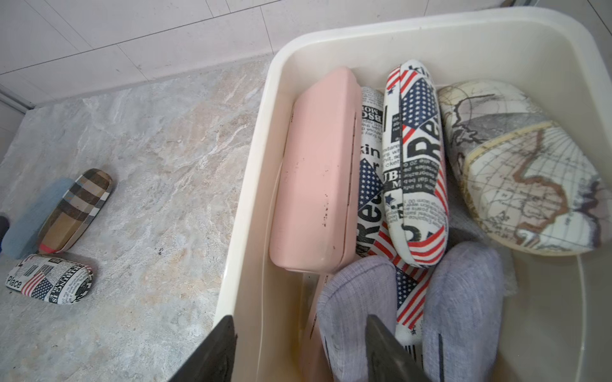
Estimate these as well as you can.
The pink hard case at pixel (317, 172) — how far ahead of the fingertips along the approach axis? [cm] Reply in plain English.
The axial distance from the jaws to the pink hard case at pixel (317, 172) is 9.3 cm.
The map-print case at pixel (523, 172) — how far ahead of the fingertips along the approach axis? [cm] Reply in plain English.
The axial distance from the jaws to the map-print case at pixel (523, 172) is 6.0 cm.
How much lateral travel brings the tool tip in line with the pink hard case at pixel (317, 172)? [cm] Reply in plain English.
Relative to the jaws, the side-to-side position of the pink hard case at pixel (317, 172) is 1.5 cm to the right.
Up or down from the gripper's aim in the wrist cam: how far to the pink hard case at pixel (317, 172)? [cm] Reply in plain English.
In the gripper's frame, the pink hard case at pixel (317, 172) sits relative to its pointing line, up or down, at 3.4 cm up.
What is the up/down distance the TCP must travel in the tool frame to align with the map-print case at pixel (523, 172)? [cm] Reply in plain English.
In the wrist view, the vertical jog that puts the tool tip in line with the map-print case at pixel (523, 172) is 4.6 cm up.
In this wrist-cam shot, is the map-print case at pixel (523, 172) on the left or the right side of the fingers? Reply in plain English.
From the hand's current position, the map-print case at pixel (523, 172) is to the right.
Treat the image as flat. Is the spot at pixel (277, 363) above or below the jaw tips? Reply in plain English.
In the image, the spot at pixel (277, 363) is below the jaw tips.
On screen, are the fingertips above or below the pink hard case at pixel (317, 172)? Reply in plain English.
In the frame, the fingertips are below the pink hard case at pixel (317, 172).
